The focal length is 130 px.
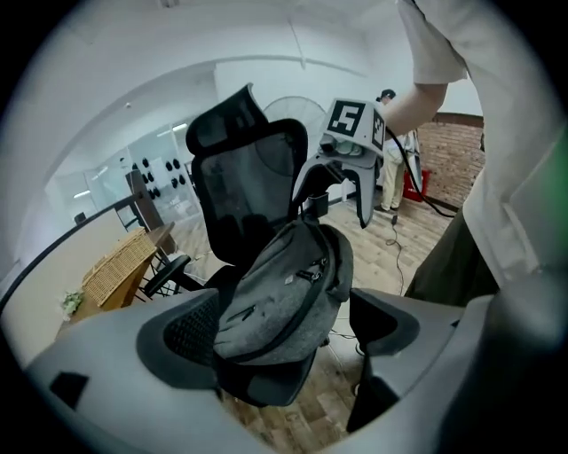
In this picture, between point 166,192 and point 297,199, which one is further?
point 166,192

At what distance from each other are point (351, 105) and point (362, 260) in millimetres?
1251

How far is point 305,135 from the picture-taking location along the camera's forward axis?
30.3 centimetres

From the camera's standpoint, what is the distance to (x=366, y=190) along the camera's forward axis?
16.9 cm

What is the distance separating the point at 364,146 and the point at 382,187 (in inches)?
115.32

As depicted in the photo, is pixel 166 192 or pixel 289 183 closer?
pixel 289 183

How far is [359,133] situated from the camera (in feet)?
0.491

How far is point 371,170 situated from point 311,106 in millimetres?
1300

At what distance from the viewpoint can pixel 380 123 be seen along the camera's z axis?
14.8cm

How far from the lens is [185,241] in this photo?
207.4 cm

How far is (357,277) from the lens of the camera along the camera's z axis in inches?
38.81

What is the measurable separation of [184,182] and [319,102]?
335.1cm

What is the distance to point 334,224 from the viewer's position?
171.3 centimetres

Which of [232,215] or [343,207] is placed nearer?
[232,215]

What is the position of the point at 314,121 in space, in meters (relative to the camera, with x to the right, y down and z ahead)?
(0.270, -0.989, 1.079)

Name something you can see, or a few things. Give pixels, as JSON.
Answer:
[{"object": "bag", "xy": [285, 293]}]

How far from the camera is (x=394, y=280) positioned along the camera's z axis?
0.848m

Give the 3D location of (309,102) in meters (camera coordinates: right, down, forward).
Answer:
(0.210, -1.120, 0.966)
